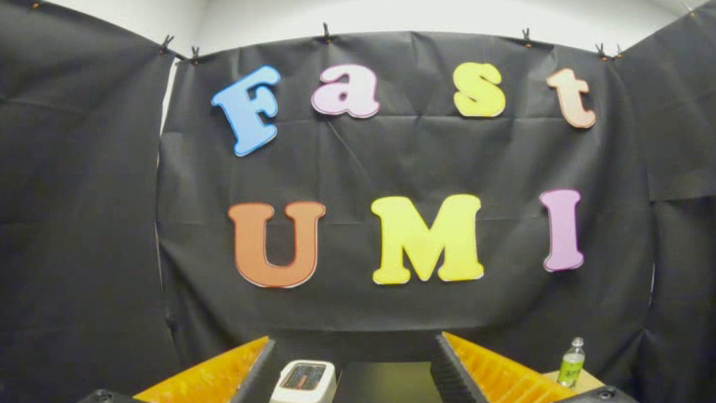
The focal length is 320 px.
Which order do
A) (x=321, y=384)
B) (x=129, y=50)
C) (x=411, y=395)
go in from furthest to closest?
1. (x=129, y=50)
2. (x=321, y=384)
3. (x=411, y=395)

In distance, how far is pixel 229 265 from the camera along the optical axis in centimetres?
93.9

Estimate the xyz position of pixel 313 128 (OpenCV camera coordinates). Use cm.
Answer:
(-14.9, -28.6, 104.5)

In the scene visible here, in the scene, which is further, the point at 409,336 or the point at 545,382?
the point at 409,336

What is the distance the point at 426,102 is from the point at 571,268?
2.691 feet

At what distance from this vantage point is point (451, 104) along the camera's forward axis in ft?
3.37

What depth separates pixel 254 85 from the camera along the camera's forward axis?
1.07 m

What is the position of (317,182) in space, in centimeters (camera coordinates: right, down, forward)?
(-12.9, -7.1, 101.3)

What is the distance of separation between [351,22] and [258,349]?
141.2 cm

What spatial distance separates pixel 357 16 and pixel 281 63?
0.49m

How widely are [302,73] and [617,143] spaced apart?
4.058ft

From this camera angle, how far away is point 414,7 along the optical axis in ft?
3.87

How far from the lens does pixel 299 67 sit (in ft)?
3.54

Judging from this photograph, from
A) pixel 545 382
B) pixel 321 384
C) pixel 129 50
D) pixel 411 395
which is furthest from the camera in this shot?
pixel 129 50

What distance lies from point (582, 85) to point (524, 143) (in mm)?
462

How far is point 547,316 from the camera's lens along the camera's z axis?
84.1 centimetres

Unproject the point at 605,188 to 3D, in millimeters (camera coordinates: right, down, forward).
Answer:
(895, -71, 882)

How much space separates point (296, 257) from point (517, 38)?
4.301 feet

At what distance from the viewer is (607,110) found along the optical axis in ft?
2.95

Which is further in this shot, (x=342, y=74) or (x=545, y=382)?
(x=342, y=74)

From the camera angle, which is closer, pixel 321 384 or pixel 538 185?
pixel 321 384

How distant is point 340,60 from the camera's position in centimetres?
108.3

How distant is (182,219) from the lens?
0.94 metres
